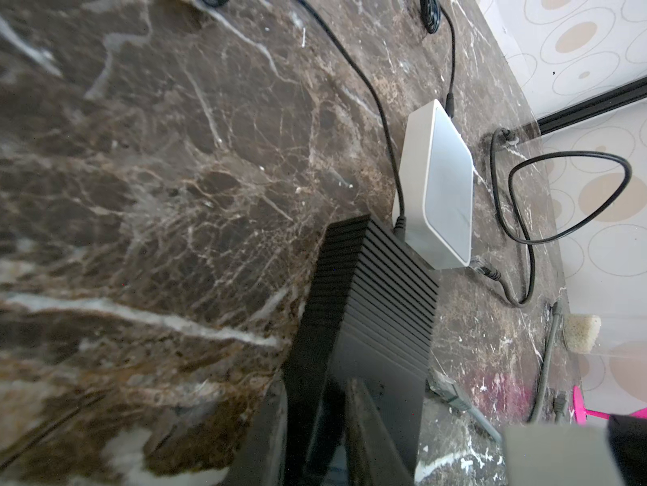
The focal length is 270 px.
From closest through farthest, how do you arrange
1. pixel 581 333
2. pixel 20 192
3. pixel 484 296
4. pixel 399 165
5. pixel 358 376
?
pixel 20 192
pixel 358 376
pixel 399 165
pixel 484 296
pixel 581 333

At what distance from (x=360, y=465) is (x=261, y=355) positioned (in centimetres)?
5.2

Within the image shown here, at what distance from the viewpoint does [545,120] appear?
71.9 cm

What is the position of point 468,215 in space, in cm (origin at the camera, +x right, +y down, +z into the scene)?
(11.2, -2.0, 21.5)

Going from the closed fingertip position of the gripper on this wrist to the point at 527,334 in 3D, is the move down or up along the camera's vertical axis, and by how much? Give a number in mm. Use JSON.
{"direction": "down", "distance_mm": 57}

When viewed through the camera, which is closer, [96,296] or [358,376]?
[96,296]

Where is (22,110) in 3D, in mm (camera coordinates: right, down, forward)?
(-80, -33, 69)

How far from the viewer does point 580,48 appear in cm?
55.8

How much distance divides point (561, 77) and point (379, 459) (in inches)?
33.38

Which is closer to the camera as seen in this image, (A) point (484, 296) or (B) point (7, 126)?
(B) point (7, 126)

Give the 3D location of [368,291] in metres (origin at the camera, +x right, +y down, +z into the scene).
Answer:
(0.018, 0.019, 0.113)

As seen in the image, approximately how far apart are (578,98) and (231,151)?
0.893 metres

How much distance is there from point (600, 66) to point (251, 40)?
0.814 metres

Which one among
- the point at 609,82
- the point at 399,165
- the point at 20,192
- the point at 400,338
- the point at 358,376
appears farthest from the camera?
the point at 609,82

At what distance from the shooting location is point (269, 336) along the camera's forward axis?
0.109 meters

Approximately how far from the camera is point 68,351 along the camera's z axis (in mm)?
69

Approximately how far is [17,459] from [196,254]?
61mm

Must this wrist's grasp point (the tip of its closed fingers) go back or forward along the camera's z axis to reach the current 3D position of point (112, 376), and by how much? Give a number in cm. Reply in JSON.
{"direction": "back", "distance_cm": 2.0}

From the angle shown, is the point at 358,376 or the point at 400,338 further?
the point at 400,338

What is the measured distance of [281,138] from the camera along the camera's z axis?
0.420 feet

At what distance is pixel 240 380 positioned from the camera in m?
0.098

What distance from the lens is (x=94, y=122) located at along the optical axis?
7.9 cm

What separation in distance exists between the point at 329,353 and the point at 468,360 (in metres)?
0.184

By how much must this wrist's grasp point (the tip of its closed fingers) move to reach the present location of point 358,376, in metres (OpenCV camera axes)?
(0.017, -0.005, 0.007)

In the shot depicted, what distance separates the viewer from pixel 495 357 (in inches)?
10.63

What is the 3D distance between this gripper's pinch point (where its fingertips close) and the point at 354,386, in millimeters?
17

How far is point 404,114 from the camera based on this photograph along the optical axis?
216mm
